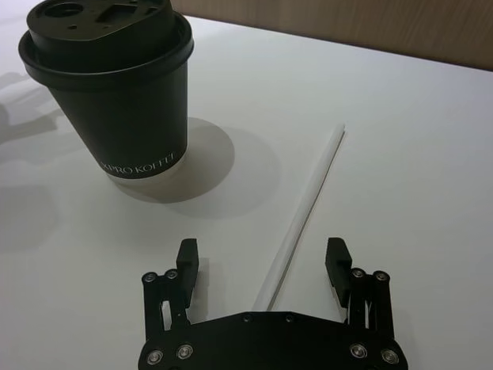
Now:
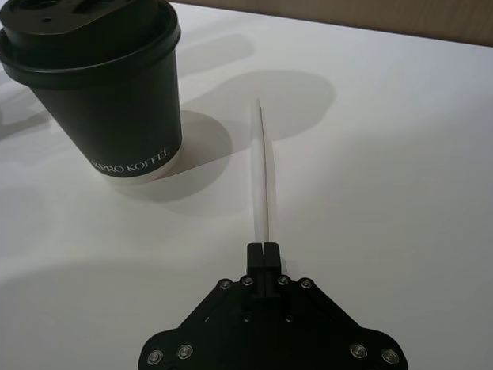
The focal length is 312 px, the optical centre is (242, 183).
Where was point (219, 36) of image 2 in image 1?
[222, 48]
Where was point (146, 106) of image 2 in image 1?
[158, 111]
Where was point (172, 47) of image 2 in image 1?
[185, 59]
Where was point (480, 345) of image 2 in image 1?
[466, 342]
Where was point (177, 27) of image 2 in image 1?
[191, 40]
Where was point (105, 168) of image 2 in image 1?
[114, 169]
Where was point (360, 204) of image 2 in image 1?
[356, 210]
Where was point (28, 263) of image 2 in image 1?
[36, 259]
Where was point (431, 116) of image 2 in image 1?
[422, 130]
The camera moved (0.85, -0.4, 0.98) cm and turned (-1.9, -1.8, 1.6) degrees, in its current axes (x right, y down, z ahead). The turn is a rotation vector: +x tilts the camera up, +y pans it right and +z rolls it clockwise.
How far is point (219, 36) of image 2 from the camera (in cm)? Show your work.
In image 1: (222, 48)
Lens distortion: small
Without the rotation = (222, 48) rotated by (1.9, 1.8, -1.6) degrees = (228, 36)
Parallax in x = 228 − 219 = 9 px, too small to triangulate
Depth by eye ≈ 34.3 cm
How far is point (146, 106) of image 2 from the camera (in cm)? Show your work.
In image 1: (158, 111)
Lens distortion: small
Without the rotation = (158, 111) rotated by (1.9, 1.8, -1.6) degrees = (166, 103)
Parallax in x = 166 − 146 = 20 px
Pixels from centre = 166 − 242 = -76 px
Depth = (focal length × move right − pixels from centre × move ahead) / parallax = (312 × 0.85 − (-76) × 0.98) / 20 = (265.2 − (-74.48)) / 20 = 339.68 / 20 = 17.0 cm
